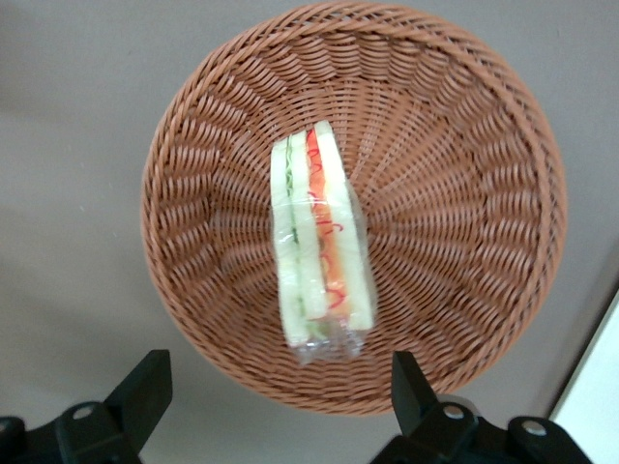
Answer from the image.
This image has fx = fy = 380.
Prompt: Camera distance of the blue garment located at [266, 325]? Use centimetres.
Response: I can't spot any blue garment.

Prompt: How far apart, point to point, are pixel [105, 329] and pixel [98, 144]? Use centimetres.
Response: about 17.5 centimeters

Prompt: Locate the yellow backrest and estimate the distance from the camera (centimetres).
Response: The camera can't see the yellow backrest from here.

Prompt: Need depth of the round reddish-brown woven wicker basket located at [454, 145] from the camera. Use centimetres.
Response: about 27.9 centimeters

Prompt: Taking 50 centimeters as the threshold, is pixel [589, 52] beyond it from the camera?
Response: no

